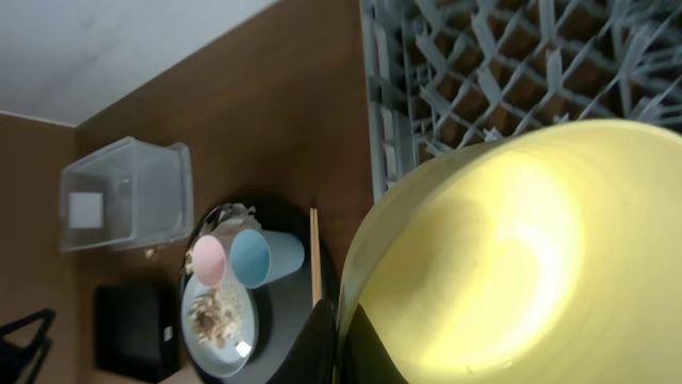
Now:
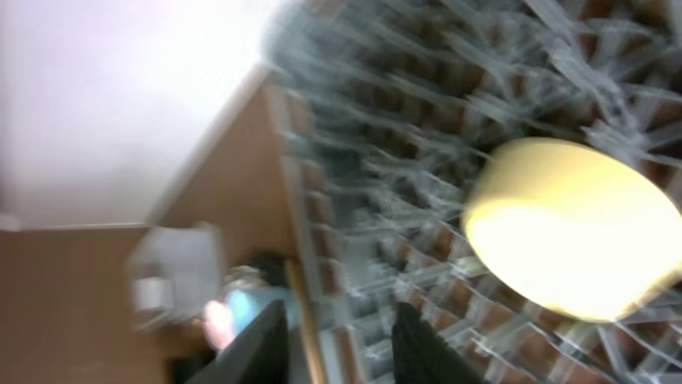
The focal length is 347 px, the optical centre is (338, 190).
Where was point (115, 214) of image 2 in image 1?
[50, 109]
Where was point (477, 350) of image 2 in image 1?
hidden
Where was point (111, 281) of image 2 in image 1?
[29, 186]
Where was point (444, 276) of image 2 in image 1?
hidden
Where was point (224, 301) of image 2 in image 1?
[218, 238]
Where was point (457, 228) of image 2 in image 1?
hidden
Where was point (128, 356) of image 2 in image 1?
[40, 276]
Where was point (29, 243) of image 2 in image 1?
out of view
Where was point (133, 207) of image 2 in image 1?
[78, 106]
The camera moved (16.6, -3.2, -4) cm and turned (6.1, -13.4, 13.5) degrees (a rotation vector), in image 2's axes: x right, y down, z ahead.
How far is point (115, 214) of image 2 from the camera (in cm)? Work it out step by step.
Same point in image 1: (50, 109)
Lens distortion: small
Corrected for the turn = (50, 109) rotated by (-6.1, 13.4, -13.5) degrees = (163, 206)
Parallax in x = 163 − 115 = 48 px
Pixels from centre = 163 − 338 = -175 px
Depth = (focal length × move right − pixels from centre × move ahead) ÷ parallax = (347 × 16.6 − (-175) × (-4)) ÷ 48 = (5760.2 − 700) ÷ 48 = 5060.2 ÷ 48 = 105.4 cm
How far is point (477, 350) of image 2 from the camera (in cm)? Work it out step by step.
Same point in image 1: hidden, so can't triangulate
Depth ≈ 32.7 cm
